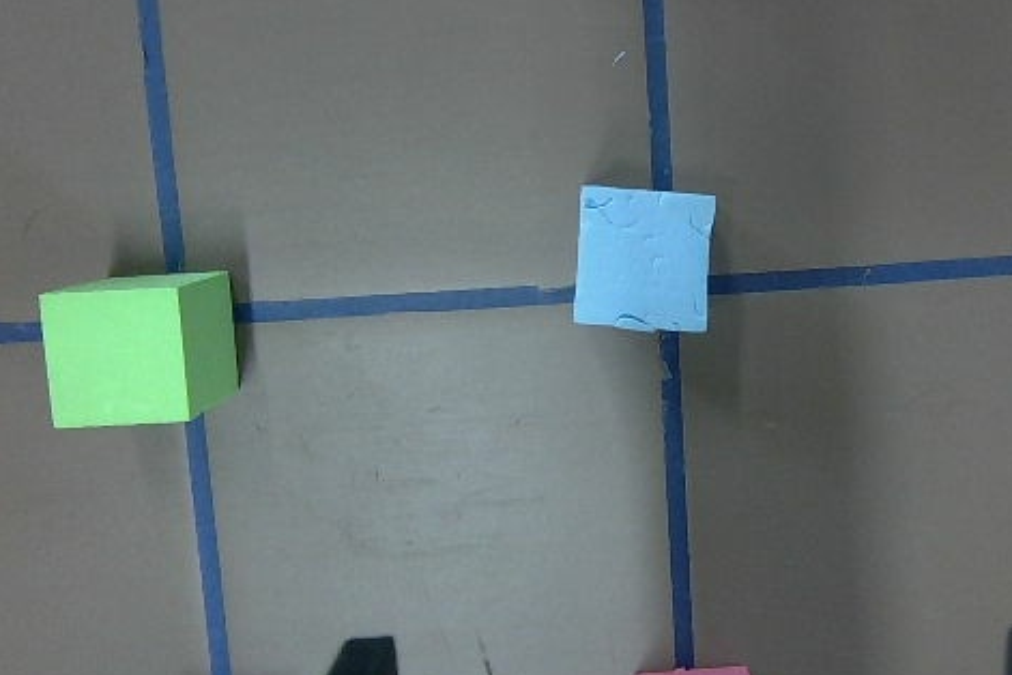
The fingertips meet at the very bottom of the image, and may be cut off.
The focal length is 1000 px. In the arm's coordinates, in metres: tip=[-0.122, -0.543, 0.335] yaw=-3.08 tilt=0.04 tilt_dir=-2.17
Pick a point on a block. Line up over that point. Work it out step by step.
Block: pixel (643, 239)
Going straight down, the gripper lands at: (630, 357)
Error right in the image ≈ 0.005 m
Error up in the image ≈ 0.060 m
Image right, in the arm's axes = (cos(yaw), sin(yaw)) = (cos(-3.08), sin(-3.08)) = (-0.998, -0.062)
Image up, in the arm's axes = (-sin(yaw), cos(yaw)) = (0.062, -0.998)
Move = error right × image right + error up × image up = 0.005 × (-0.998, -0.062) + 0.060 × (0.062, -0.998) = (-0.001, -0.060) m
New position = tip + move = (-0.122, -0.543) + (-0.001, -0.060) = (-0.123, -0.603) m
Distance to move = √((-0.001)² + (-0.060)²) = 0.060 m
Lined up to begin with (within 0.02 m)? 0.060 ≥ 0.02, so no
